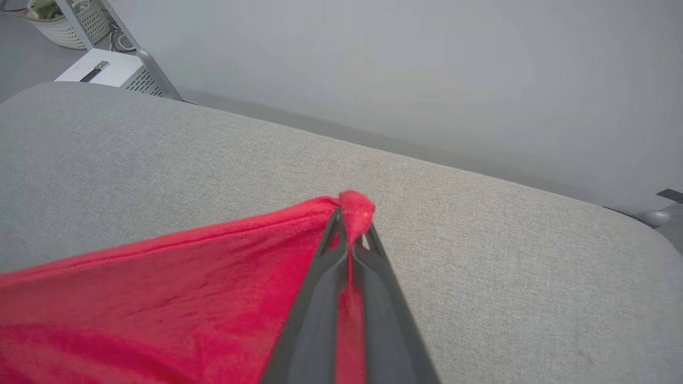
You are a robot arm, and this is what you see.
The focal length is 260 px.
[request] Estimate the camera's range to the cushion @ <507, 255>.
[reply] About 26.8 cm
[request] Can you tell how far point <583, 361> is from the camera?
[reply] About 22.0 cm
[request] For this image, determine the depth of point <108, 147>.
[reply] About 33.5 cm
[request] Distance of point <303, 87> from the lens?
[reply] About 52.6 cm
